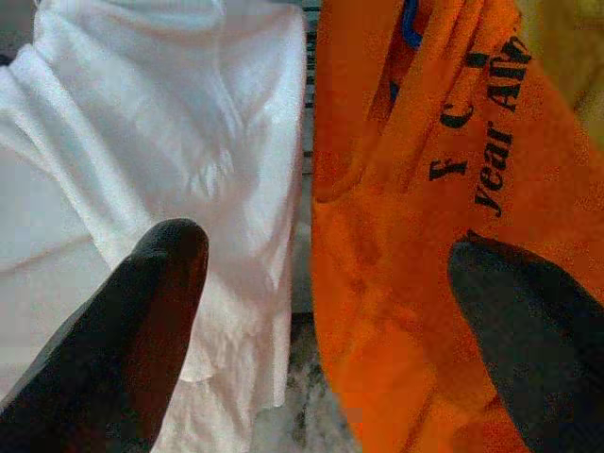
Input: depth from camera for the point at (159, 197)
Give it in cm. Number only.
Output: 24.2
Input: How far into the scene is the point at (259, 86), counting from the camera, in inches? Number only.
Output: 11.4
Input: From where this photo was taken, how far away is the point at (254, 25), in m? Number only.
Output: 0.276
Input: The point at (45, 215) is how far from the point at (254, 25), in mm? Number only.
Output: 188
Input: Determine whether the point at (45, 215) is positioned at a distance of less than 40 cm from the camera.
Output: Yes
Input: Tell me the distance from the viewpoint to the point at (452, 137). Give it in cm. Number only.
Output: 21.4
